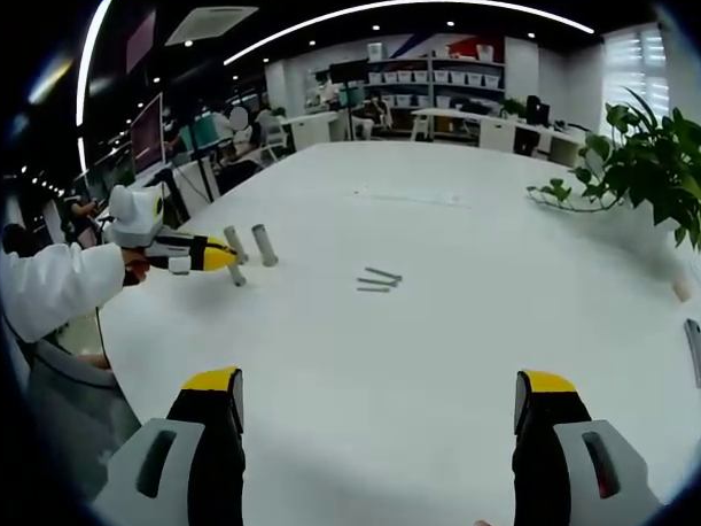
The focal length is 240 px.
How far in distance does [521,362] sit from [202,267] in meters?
0.39

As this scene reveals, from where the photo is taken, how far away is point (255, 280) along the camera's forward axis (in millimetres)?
345

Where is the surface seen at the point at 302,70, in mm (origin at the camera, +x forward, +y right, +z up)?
(4448, -1250, 4615)

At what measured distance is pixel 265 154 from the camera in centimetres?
244.0

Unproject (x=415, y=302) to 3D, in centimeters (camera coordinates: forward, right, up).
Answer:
(27.3, 7.5, -4.6)

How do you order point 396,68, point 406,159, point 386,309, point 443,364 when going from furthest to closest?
1. point 396,68
2. point 406,159
3. point 386,309
4. point 443,364

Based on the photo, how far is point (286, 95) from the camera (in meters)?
4.80

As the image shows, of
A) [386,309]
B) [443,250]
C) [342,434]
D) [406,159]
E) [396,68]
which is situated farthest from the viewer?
[396,68]

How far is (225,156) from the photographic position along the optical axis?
86.70 inches

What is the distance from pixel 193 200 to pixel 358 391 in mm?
2232

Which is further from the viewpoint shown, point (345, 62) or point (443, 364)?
point (345, 62)

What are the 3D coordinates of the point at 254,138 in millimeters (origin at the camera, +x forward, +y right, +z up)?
(2328, -1097, 1387)

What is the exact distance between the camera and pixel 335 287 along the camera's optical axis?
0.31 meters

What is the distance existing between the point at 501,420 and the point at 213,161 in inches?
106.27

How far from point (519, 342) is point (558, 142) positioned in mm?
3610

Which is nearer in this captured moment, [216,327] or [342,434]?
[342,434]

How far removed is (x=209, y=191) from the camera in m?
1.76

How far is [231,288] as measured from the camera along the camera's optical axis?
33.9 centimetres

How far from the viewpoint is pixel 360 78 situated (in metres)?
3.10

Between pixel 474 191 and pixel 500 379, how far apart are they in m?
0.44

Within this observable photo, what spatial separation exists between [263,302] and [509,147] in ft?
9.43

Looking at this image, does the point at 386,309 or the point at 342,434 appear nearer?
the point at 342,434

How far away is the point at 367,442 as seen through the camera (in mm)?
161
